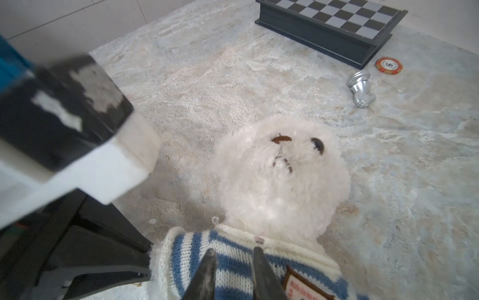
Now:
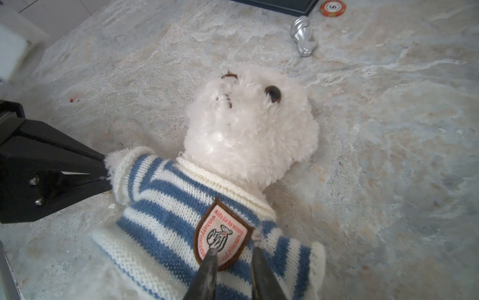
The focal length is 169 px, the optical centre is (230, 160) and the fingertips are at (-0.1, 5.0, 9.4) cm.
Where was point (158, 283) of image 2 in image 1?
out of view
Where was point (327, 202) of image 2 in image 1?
[384, 267]
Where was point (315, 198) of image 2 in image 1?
[370, 260]
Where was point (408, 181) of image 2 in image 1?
[471, 263]
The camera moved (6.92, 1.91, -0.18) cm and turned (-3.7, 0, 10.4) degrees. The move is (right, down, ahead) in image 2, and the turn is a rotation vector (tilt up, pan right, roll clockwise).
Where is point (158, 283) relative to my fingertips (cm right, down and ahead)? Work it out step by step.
Match in image 1: out of view, so can't triangulate
Estimated depth ≈ 9.5 cm
Right of the camera ≈ -4.1 cm
Down from the camera ≈ 6.4 cm
Offset = (right, down, depth) - fingertips = (-4.1, 6.4, 9.5) - (-0.1, 5.0, 9.4) = (-4.0, 1.4, 0.1) cm
Between the fingers? maybe
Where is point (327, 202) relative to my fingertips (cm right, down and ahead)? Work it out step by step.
Match in image 1: (384, 267)
Lens distortion: small
With the camera's turn undone = (384, 267) rotated by (3.7, 0, -10.4) degrees = (394, 224)
Shift in x = 394 - 327 = 67 px
Pixels from centre = 394 - 230 = 164 px
Depth = (focal length * move right - pixels from centre * move ahead) / shift = (169 * 6.92 - 164 * (-0.18)) / 67 = (1169.48 - (-29.52)) / 67 = 1199 / 67 = 17.9 cm
Right of the camera ≈ 10.3 cm
Down from the camera ≈ 4.1 cm
Offset = (right, down, depth) - fingertips = (10.3, 4.1, 17.9) - (-0.1, 5.0, 9.4) = (10.4, -0.9, 8.5) cm
Between the fingers? no
